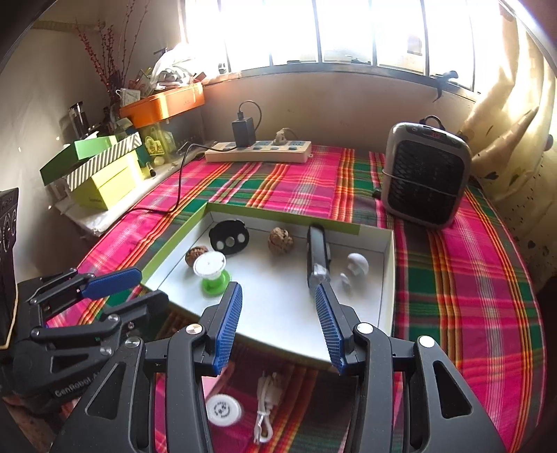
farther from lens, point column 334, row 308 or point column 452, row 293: point column 452, row 293
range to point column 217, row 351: 0.071 m
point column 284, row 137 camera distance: 0.477 m
